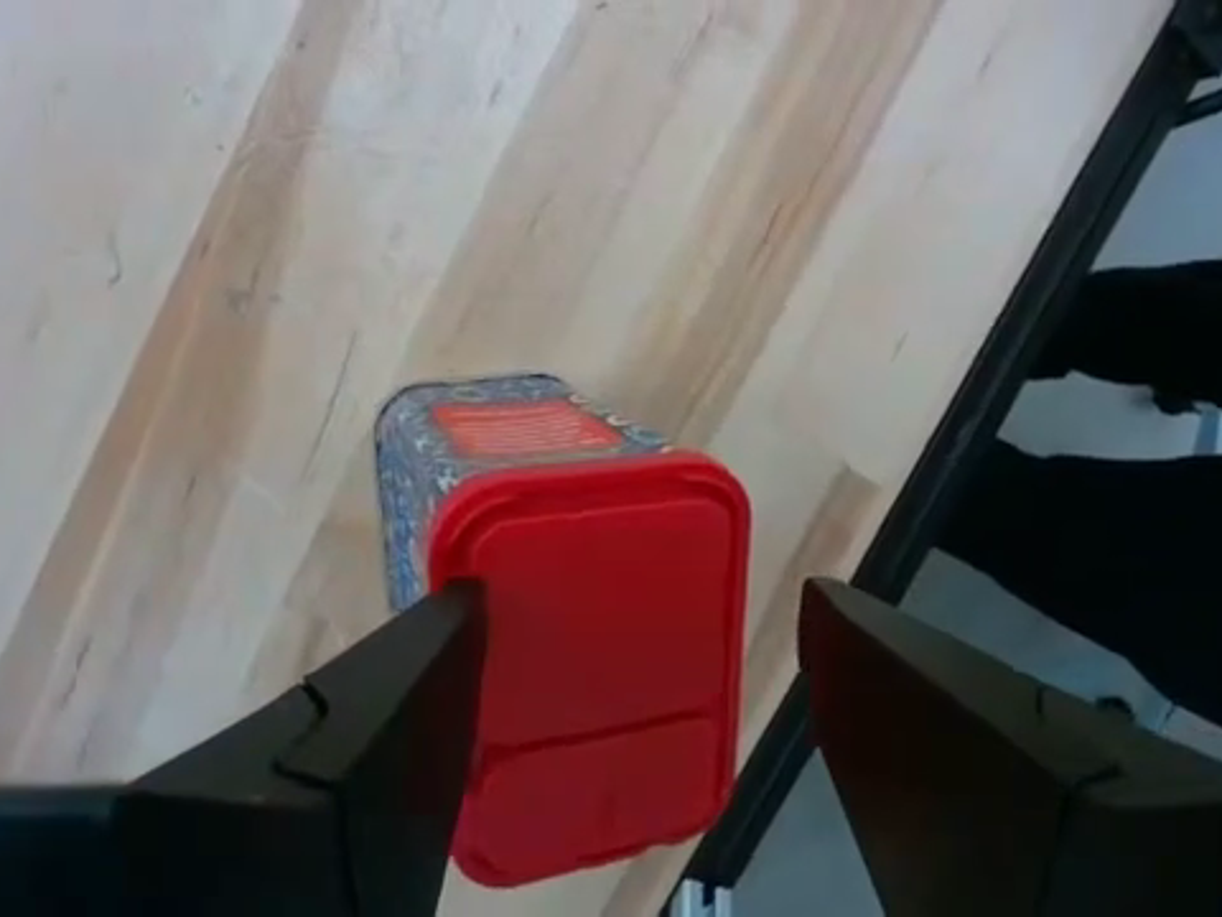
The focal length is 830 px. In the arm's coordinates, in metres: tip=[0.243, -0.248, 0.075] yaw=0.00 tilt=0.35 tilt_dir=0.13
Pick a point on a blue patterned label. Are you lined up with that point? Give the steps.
Blue patterned label: pixel (472, 429)
Where the gripper would land: (638, 599)
Offset right in the picture ≈ -0.014 m
Offset up in the picture ≈ 0.016 m
Picture right, in the arm's axes = (cos(yaw), sin(yaw)) = (cos(0.00), sin(0.00)) = (1.000, 0.000)
Picture up, in the arm's axes = (-sin(yaw), cos(yaw)) = (0.000, 1.000)
Move = offset right × picture right + offset up × picture up = -0.014 × (1.000, 0.000) + 0.016 × (0.000, 1.000) = (-0.014, 0.016) m
Target = tip + move = (0.243, -0.248) + (-0.014, 0.016) = (0.229, -0.232) m
Length of the move = √((-0.014)² + 0.016²) = 0.021 m
Lined up (within 0.02 m)? 0.021 ≥ 0.02, so no
